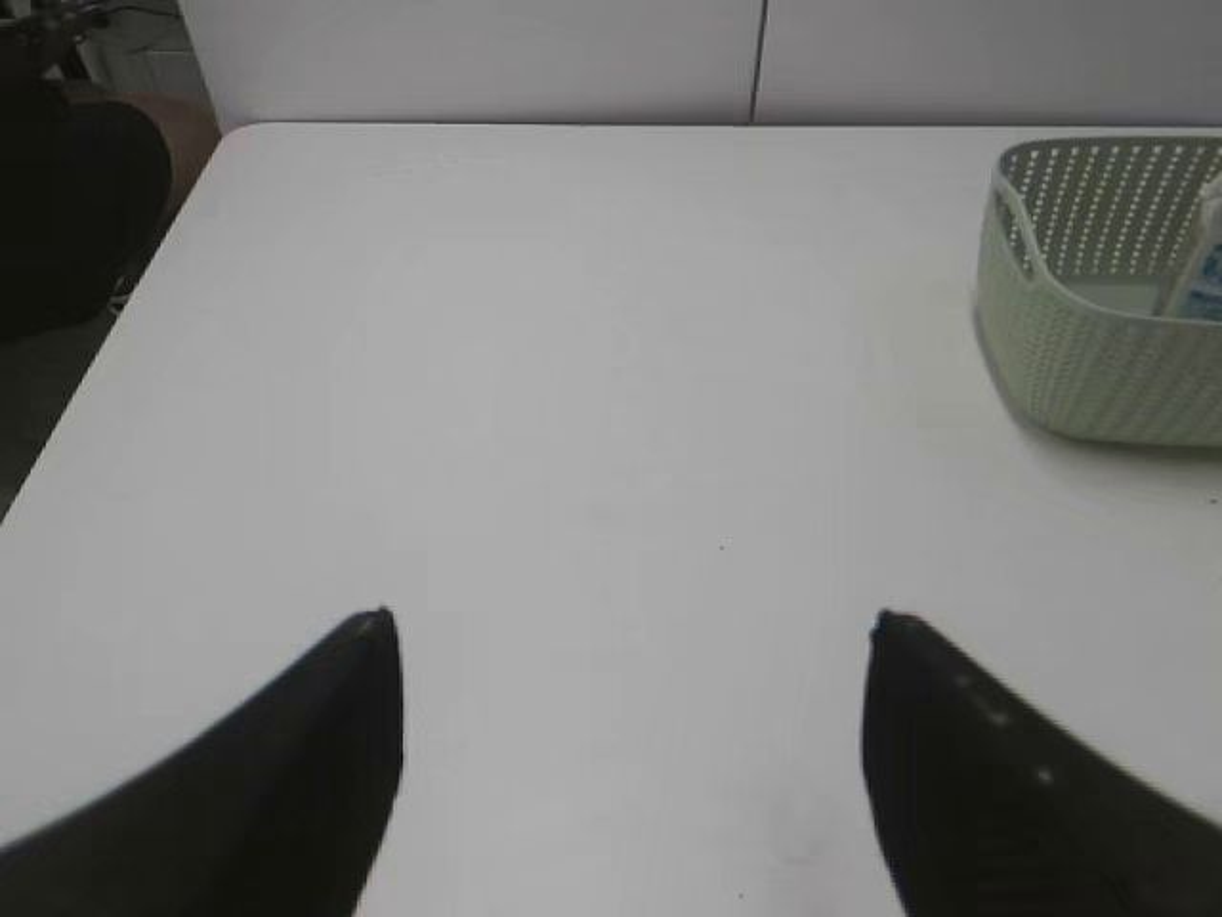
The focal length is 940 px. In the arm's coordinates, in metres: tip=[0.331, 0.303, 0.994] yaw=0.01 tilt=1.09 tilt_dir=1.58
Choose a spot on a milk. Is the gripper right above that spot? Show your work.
Milk: at (1207, 268)
Going straight down, the gripper lands: below the image
Offset right in the image ≈ 0.272 m
Offset up in the image ≈ 0.296 m
Image right, in the arm's axes = (cos(yaw), sin(yaw)) = (cos(0.01), sin(0.01)) = (1.000, 0.010)
Image up, in the arm's axes = (-sin(yaw), cos(yaw)) = (-0.010, 1.000)
Move = offset right · image right + offset up · image up = 0.272 · (1.000, 0.010) + 0.296 · (-0.010, 1.000) = (0.269, 0.299) m
Goal = tip + move = (0.331, 0.303) + (0.269, 0.299) = (0.600, 0.602) m
Length of the move = √(0.269² + 0.299²) = 0.402 m
Lined up (within 0.02 m)? 0.402 ≥ 0.02, so no
